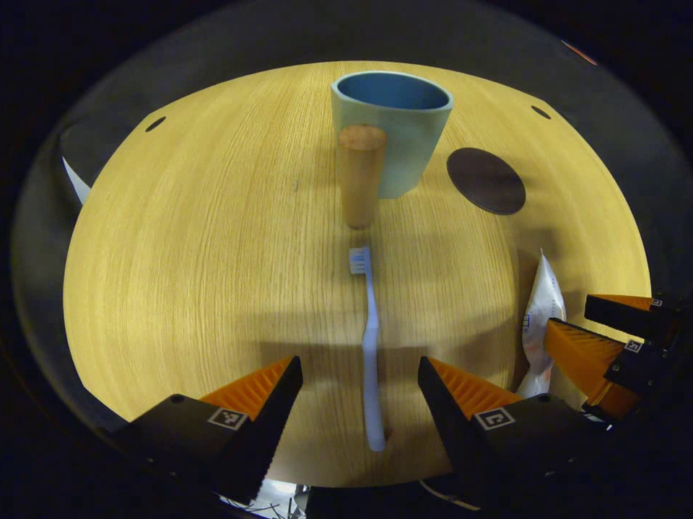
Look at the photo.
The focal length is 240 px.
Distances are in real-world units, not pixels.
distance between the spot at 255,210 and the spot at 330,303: 129 mm
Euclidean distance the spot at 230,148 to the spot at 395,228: 243 mm
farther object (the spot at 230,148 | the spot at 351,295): the spot at 230,148
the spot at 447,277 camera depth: 191 mm
